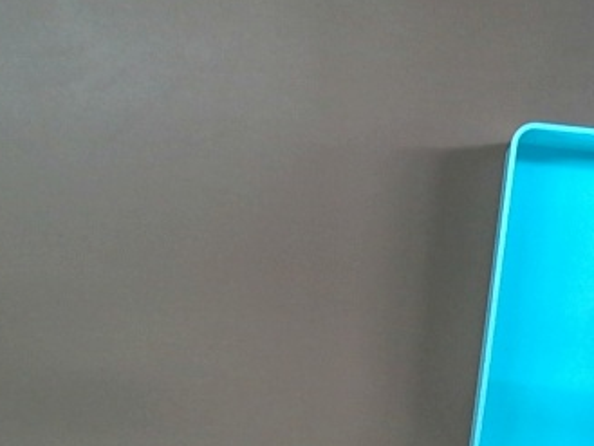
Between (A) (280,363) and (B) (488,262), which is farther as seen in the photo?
(A) (280,363)

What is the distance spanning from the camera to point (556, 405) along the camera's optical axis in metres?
0.551

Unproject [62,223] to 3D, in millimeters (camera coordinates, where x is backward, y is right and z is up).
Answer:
(-606, -188, -1)

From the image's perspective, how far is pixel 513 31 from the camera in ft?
1.725

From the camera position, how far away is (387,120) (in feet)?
1.806

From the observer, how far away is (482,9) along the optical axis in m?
0.528

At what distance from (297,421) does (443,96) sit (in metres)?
0.295

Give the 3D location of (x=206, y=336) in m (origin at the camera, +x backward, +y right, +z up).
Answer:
(-0.596, -0.073, -0.095)

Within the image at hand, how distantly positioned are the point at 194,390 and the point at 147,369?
0.142 ft

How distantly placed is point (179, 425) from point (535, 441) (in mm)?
303

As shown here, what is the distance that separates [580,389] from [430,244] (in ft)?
0.575

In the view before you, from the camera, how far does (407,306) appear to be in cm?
56.3

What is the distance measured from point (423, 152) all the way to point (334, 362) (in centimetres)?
18.7

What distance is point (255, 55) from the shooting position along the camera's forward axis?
56.3 centimetres

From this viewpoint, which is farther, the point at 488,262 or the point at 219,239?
the point at 219,239

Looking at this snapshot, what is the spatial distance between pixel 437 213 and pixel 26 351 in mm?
365

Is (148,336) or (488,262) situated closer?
(488,262)

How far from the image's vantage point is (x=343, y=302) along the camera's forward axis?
573 mm

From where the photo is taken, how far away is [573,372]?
54.5 cm

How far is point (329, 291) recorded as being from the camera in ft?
1.881

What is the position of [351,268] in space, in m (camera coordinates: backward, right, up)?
(-0.568, 0.045, -0.037)
